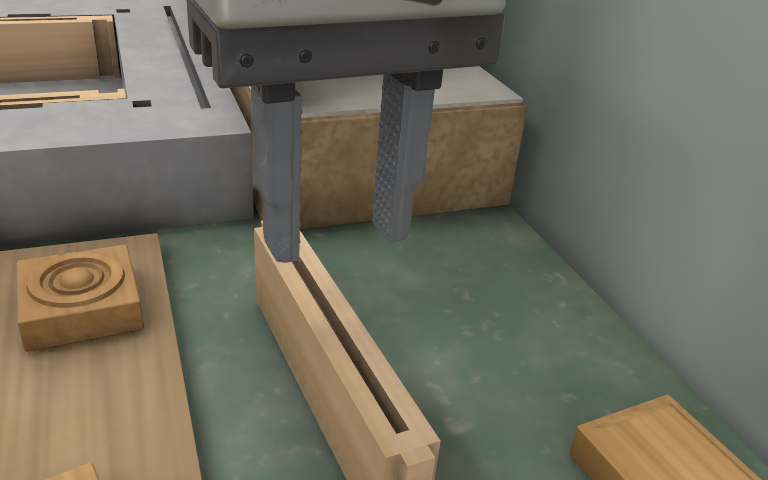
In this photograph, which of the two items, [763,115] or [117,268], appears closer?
[763,115]

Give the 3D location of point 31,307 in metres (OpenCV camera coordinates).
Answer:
(-0.184, 0.035, 0.377)

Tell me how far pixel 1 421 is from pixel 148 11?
503mm

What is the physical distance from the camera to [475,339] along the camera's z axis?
1.413ft

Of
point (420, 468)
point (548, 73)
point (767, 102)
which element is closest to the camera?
point (420, 468)

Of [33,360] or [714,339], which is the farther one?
[714,339]

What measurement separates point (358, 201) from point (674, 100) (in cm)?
22.1

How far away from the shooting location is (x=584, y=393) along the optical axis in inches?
15.66

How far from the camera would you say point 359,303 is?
45.2cm

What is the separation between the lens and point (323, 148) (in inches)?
19.36

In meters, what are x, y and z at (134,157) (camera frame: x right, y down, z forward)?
(-0.164, -0.054, 0.476)

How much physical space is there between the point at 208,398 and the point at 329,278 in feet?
0.289

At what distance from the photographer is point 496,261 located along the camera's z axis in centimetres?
50.5

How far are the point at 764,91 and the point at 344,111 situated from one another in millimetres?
252

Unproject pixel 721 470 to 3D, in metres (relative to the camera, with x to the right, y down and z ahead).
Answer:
(0.152, 0.104, 0.325)

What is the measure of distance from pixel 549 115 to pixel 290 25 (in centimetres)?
34.2

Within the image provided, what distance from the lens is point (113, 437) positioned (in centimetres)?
33.3

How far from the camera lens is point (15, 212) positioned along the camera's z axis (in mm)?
468

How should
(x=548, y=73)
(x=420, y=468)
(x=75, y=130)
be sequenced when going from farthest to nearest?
(x=548, y=73) → (x=75, y=130) → (x=420, y=468)

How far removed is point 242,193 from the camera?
1.696 ft

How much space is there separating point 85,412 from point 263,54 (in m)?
0.204

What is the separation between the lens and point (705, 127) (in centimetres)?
40.1

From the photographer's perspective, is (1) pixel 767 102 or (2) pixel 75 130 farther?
(2) pixel 75 130
